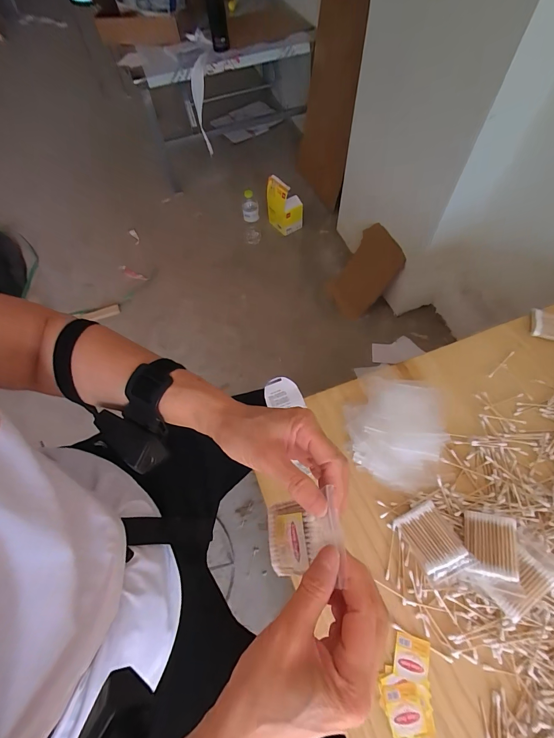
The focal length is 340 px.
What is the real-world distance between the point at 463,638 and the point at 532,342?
456 mm

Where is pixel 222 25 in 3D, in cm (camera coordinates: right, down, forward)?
(-19.5, -122.8, 120.7)

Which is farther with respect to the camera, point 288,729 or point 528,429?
point 528,429

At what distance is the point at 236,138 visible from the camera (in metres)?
1.592

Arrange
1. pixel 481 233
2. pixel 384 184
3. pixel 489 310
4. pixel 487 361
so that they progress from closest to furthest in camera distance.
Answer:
pixel 487 361 → pixel 481 233 → pixel 489 310 → pixel 384 184

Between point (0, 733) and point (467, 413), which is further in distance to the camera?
point (467, 413)

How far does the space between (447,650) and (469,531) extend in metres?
0.137

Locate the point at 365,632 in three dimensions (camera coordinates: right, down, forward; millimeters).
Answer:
(54, 161, 207)

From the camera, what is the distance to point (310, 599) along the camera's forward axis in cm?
21.5

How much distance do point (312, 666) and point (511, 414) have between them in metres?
0.480

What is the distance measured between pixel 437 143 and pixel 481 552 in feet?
3.537

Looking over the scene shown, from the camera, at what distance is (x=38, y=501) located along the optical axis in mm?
244

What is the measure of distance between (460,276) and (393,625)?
0.914 metres

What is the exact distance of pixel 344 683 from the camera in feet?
0.626

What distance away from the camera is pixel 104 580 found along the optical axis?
29.8 centimetres

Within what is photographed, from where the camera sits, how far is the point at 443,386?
1.785ft

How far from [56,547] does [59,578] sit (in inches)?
0.94

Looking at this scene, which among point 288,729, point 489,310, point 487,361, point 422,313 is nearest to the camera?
point 288,729

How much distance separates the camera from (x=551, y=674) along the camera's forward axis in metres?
0.377

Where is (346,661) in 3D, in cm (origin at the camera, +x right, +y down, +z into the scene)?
(4.1, 17.2, 19.9)

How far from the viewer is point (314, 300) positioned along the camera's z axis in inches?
47.94

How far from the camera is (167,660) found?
0.365m

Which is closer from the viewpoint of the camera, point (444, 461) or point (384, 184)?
point (444, 461)
